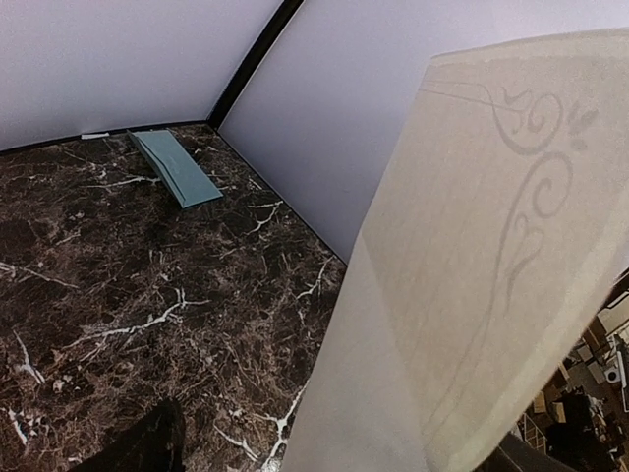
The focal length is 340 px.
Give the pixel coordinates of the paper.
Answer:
(472,295)

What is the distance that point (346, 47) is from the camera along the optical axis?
2.232 ft

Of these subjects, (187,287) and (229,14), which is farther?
(229,14)

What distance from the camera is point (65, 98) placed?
17.71 inches

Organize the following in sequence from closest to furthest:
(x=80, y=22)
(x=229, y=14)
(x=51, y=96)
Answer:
(x=80, y=22) < (x=51, y=96) < (x=229, y=14)

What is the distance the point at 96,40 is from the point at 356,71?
1.755 ft

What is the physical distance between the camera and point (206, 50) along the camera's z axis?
0.651 m

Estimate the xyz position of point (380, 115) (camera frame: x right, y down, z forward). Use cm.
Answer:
(16.4, -26.8, 69.8)

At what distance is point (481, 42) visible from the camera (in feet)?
1.798

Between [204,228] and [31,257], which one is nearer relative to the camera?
[31,257]

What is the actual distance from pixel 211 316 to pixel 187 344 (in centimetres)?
6.5

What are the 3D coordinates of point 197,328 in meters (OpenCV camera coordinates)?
(-0.152, 0.127, 0.441)

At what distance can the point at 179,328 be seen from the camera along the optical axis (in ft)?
1.387

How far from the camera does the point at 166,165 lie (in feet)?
2.018

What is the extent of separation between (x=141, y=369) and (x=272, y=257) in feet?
1.116

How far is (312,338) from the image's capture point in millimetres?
560

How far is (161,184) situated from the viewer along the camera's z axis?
1.898 ft

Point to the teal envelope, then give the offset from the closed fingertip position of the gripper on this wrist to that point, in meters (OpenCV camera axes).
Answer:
[177,167], offset (-0.260, -0.193, 0.539)

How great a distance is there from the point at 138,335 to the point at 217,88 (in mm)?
656
